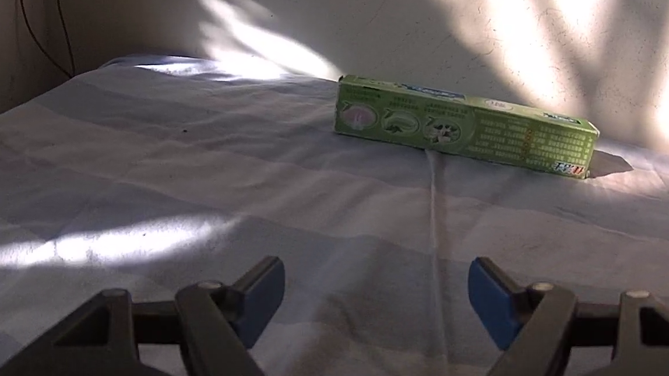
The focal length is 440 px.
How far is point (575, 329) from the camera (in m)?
0.087
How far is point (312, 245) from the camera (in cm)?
20.8
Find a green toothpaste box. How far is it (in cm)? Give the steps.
Position in the image: (419, 116)
Endpoints: (460, 154), (471, 96)
Size in the image = √((471 − 460)² + (154 − 96)²) = 59 px
Actual size ≈ 4.3 cm
Depth = focal length × actual size ÷ size in the image = 440 × 4.3 ÷ 59 = 32.1 cm
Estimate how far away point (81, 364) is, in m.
0.057
